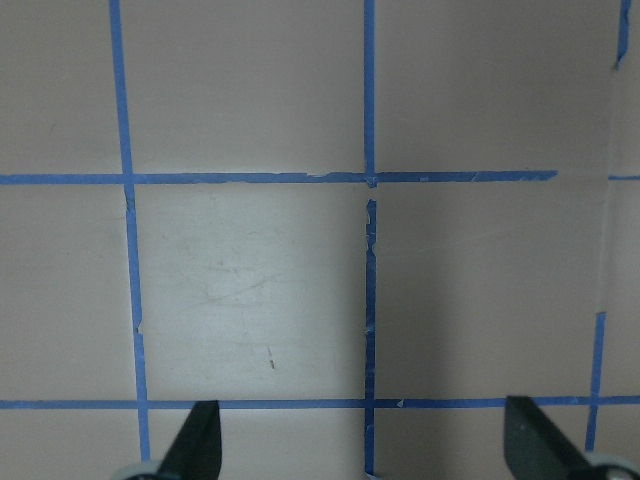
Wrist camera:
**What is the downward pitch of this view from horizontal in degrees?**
82

